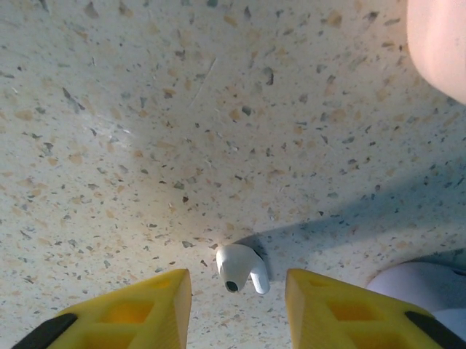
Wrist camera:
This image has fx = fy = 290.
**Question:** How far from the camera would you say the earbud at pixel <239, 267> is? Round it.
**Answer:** 10 centimeters

